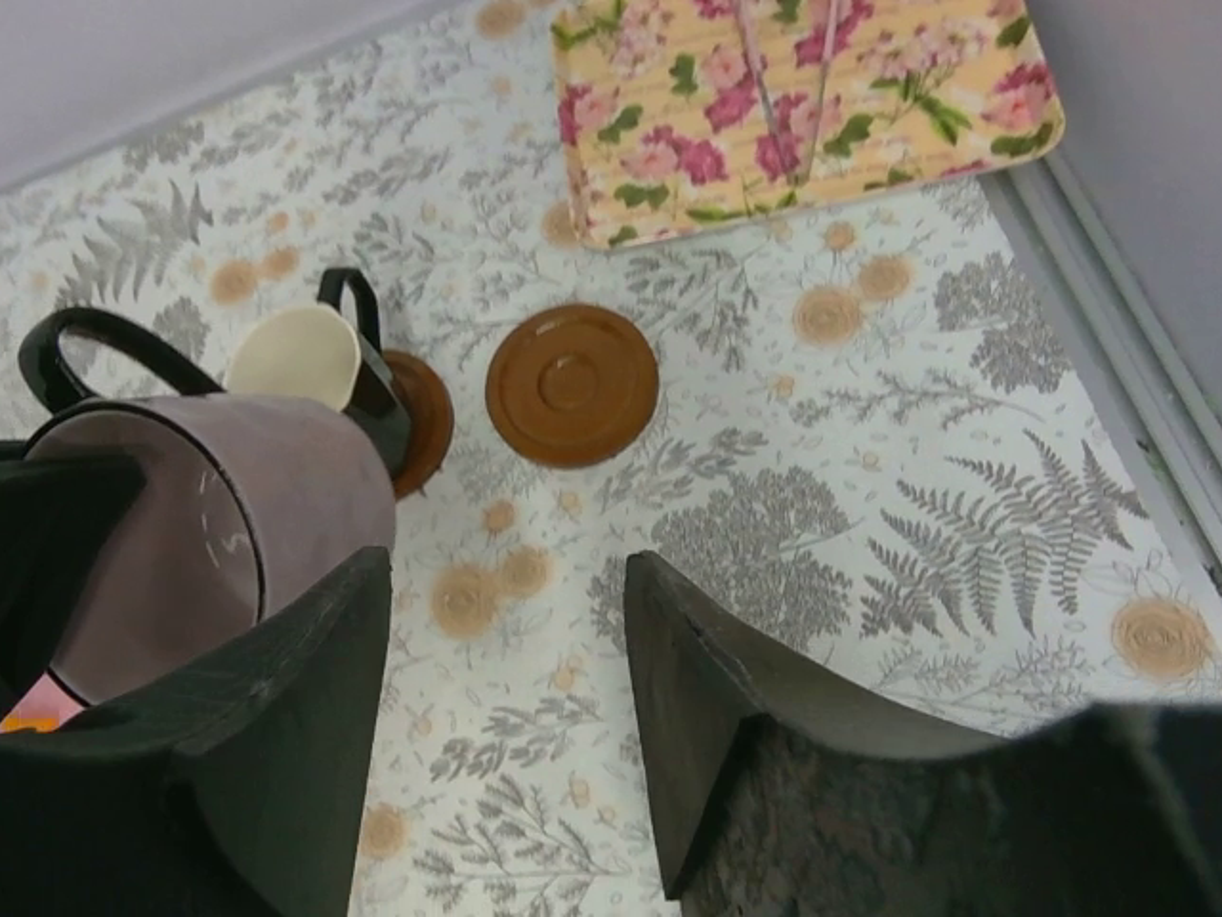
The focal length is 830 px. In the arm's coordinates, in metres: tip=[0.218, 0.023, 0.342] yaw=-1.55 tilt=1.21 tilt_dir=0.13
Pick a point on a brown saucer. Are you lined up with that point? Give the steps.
Brown saucer: at (571, 383)
Going straight down, the gripper lands at: (675, 685)
Error right in the picture ≈ -0.053 m
Error up in the picture ≈ 0.185 m
Picture right, in the arm's axes = (cos(yaw), sin(yaw)) = (cos(-1.55), sin(-1.55)) = (0.021, -1.000)
Picture up, in the arm's axes = (-sin(yaw), cos(yaw)) = (1.000, 0.021)
Move = error right × picture right + error up × picture up = -0.053 × (0.021, -1.000) + 0.185 × (1.000, 0.021) = (0.184, 0.057) m
Target = tip + move = (0.218, 0.023) + (0.184, 0.057) = (0.402, 0.080) m
Distance to move = √(0.184² + 0.057²) = 0.193 m
Lined up (within 0.02 m)? 0.193 ≥ 0.02, so no
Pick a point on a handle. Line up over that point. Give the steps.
Handle: at (100, 325)
Going straight down, the gripper lands at: (675, 685)
Error right in the picture ≈ -0.137 m
Error up in the picture ≈ 0.088 m
Picture right, in the arm's axes = (cos(yaw), sin(yaw)) = (cos(-1.55), sin(-1.55)) = (0.021, -1.000)
Picture up, in the arm's axes = (-sin(yaw), cos(yaw)) = (1.000, 0.021)
Move = error right × picture right + error up × picture up = -0.137 × (0.021, -1.000) + 0.088 × (1.000, 0.021) = (0.085, 0.139) m
Target = tip + move = (0.218, 0.023) + (0.085, 0.139) = (0.303, 0.162) m
Distance to move = √(0.085² + 0.139²) = 0.163 m
Lined up before moving (within 0.02 m)? 0.163 ≥ 0.02, so no
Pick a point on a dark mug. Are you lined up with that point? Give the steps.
Dark mug: at (308, 354)
Going straight down, the gripper lands at: (675, 685)
Error right in the picture ≈ -0.179 m
Error up in the picture ≈ 0.173 m
Picture right, in the arm's axes = (cos(yaw), sin(yaw)) = (cos(-1.55), sin(-1.55)) = (0.021, -1.000)
Picture up, in the arm's axes = (-sin(yaw), cos(yaw)) = (1.000, 0.021)
Move = error right × picture right + error up × picture up = -0.179 × (0.021, -1.000) + 0.173 × (1.000, 0.021) = (0.169, 0.183) m
Target = tip + move = (0.218, 0.023) + (0.169, 0.183) = (0.387, 0.206) m
Distance to move = √(0.169² + 0.183²) = 0.249 m
Lined up (within 0.02 m)? 0.249 ≥ 0.02, so no
